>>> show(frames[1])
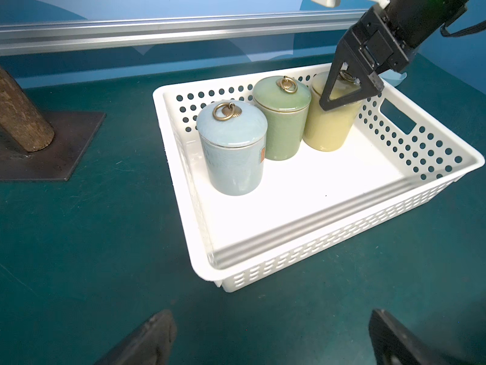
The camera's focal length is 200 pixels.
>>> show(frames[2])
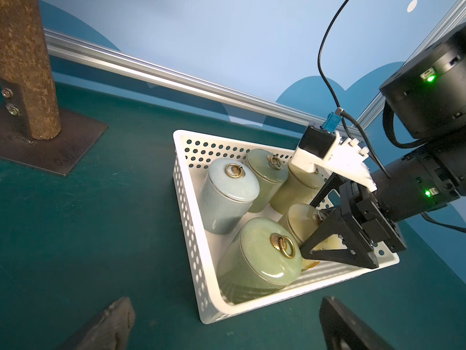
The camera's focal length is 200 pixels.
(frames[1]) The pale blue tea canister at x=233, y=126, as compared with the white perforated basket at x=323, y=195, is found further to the left in the image.
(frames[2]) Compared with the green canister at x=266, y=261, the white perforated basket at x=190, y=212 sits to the left in the photo.
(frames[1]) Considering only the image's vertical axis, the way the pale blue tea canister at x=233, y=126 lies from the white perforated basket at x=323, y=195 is up.
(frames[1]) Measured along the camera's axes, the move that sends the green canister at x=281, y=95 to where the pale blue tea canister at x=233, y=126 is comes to 0.052 m to the left, 0.047 m down and 0.038 m back.
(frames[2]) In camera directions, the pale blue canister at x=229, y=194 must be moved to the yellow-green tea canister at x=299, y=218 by 0.091 m to the right, 0.029 m down and 0.010 m forward.
